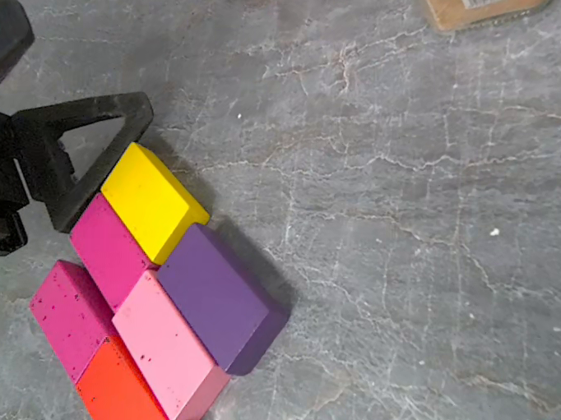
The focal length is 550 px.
- closer one (the pink brick near (184, 377), the magenta brick near (113, 257)): pink brick
- the purple brick near (234, 316) width (real) (centimetres): 3.3
- the pink brick near (184, 377) overall length (centimetres): 6.1
- depth at the purple brick near (234, 316) (centimetres): 21.8
